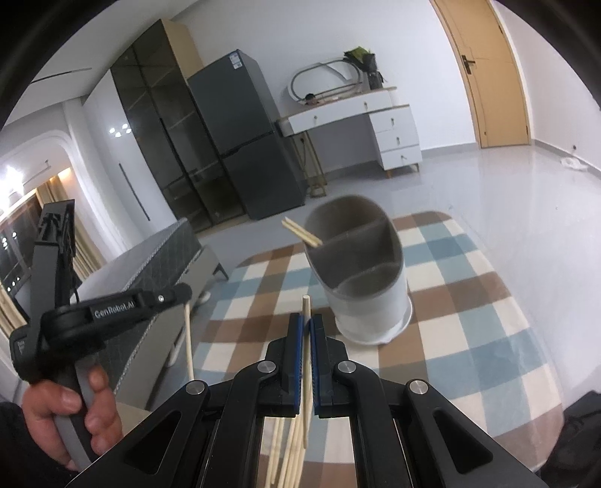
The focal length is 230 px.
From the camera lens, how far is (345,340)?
327 mm

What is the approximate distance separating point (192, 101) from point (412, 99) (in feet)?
6.41

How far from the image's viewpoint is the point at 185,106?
1429 millimetres

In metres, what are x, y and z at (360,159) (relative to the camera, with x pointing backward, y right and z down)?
(-2.065, 0.528, -0.984)

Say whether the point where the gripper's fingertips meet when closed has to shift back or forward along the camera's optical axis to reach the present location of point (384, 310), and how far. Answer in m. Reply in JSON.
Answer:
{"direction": "forward", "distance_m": 0.128}

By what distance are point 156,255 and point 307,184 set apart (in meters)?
1.56

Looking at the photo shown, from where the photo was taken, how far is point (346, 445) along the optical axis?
20.1cm

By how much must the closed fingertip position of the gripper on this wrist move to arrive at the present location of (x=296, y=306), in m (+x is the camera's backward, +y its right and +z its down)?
(-0.296, -0.019, 0.050)

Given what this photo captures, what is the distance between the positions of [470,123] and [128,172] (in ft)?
11.86

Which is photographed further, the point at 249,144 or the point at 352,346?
the point at 249,144

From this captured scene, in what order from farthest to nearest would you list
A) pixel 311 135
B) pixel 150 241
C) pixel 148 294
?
pixel 311 135
pixel 150 241
pixel 148 294

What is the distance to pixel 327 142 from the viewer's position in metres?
2.00

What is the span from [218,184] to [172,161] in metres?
0.54

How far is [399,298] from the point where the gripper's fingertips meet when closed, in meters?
0.17

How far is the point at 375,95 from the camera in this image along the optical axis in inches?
51.06

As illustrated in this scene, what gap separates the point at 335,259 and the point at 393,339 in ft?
0.47

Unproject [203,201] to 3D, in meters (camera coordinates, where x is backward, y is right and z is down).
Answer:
(-1.978, -0.974, -0.558)

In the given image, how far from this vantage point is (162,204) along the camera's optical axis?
203.3cm

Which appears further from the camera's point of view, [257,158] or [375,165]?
[375,165]

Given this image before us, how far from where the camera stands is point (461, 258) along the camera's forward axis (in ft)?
1.18

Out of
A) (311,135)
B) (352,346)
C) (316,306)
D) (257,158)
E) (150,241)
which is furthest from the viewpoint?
(311,135)

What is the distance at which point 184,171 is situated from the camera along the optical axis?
70.94 inches

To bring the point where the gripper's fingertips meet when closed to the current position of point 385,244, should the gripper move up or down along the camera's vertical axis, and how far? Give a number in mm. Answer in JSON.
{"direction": "up", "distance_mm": 57}

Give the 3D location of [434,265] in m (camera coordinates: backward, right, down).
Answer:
(-0.376, 0.232, 0.009)

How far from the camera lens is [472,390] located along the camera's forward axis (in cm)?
18.9

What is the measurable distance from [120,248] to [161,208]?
2.627 ft

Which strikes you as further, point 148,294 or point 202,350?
point 202,350
